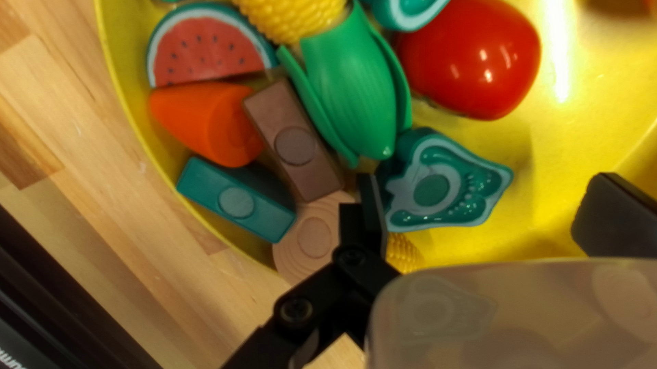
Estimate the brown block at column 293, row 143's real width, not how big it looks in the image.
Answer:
Around 1.9 centimetres across.
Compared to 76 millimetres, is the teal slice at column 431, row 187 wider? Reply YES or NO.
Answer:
NO
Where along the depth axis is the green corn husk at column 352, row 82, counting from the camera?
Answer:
The depth is 13.0 centimetres.
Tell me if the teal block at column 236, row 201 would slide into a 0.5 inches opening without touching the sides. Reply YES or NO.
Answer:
NO
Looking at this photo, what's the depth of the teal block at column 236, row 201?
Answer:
I'd estimate 15.7 centimetres.
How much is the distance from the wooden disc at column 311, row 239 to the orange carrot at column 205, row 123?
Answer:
Estimated: 6.7 centimetres.
